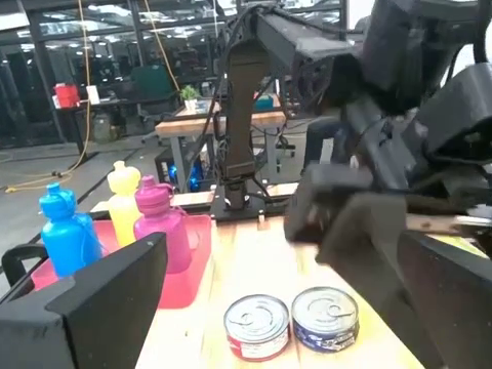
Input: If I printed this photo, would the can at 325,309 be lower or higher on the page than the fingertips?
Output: The can at 325,309 is lower in the photo.
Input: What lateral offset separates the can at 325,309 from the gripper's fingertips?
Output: Best guess: 0.076 m right.
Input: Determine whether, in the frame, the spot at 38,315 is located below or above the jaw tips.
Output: In the frame, the spot at 38,315 is below the jaw tips.
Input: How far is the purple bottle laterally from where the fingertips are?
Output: 0.148 m left, roughly.
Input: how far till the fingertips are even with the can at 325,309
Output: 0.254 m from the fingertips.
